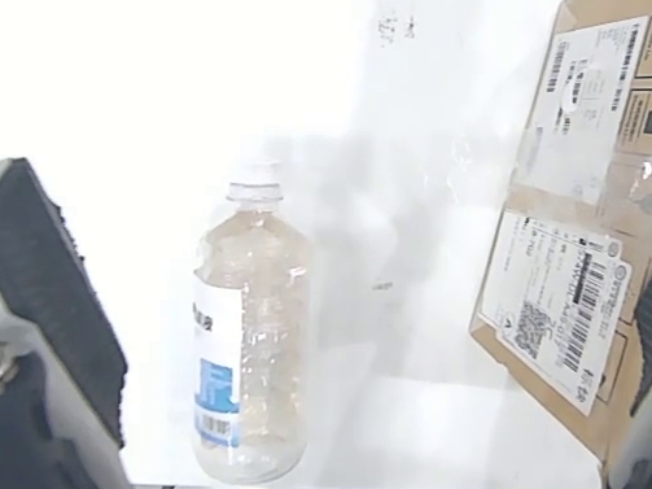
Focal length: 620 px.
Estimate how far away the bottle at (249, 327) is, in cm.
35.6
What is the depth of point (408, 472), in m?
0.44
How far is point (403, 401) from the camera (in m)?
0.43
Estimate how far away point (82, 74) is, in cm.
35.1
